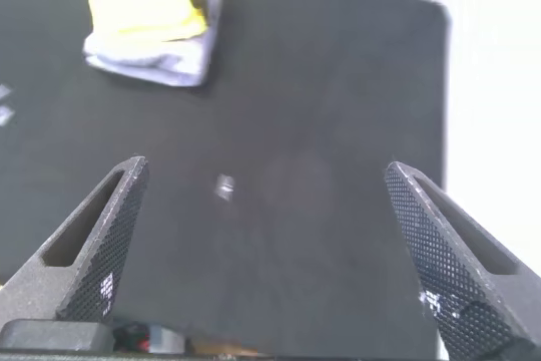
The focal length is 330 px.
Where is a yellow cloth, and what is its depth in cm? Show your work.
Position in the image: (131, 21)
Edge pixels: (93, 22), (205, 22)
Size in pixels = 205 - 93 = 112 px
Actual size: about 14.6 cm
Depth = focal length * actual size / size in pixels = 330 * 14.6 / 112 = 43.0 cm
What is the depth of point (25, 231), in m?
0.381
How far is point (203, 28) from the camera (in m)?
0.438
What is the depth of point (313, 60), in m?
0.492
